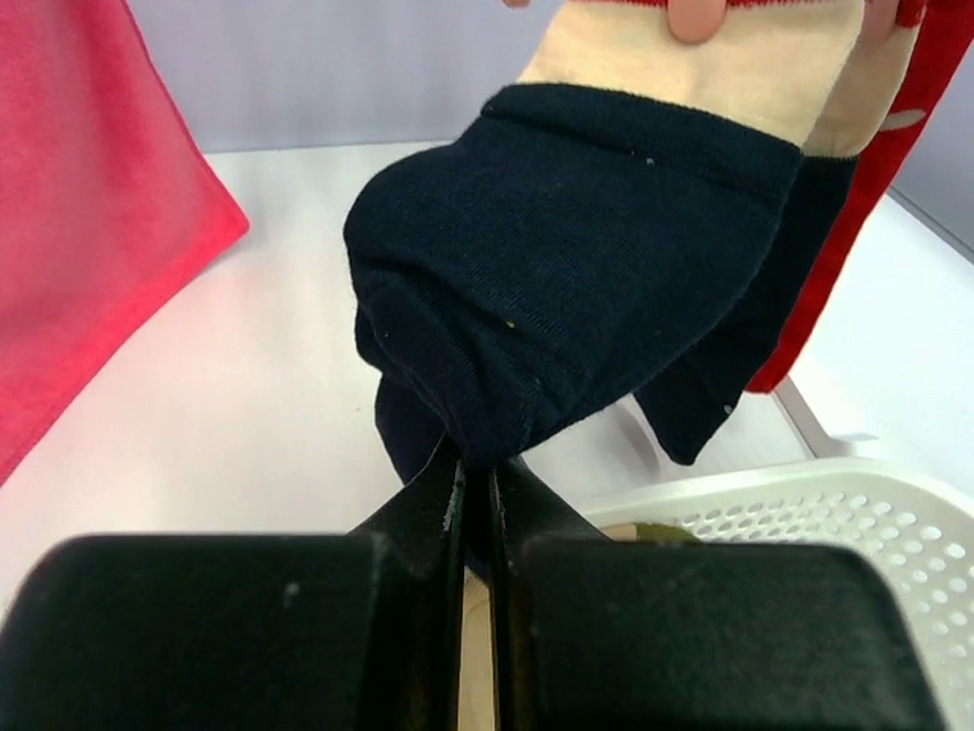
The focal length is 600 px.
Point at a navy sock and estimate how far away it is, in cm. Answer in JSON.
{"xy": [539, 259], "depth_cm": 11.0}
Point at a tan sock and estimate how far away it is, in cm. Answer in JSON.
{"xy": [766, 75], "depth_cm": 12.9}
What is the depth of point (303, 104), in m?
0.59
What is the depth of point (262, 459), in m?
0.36
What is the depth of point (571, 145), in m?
0.13
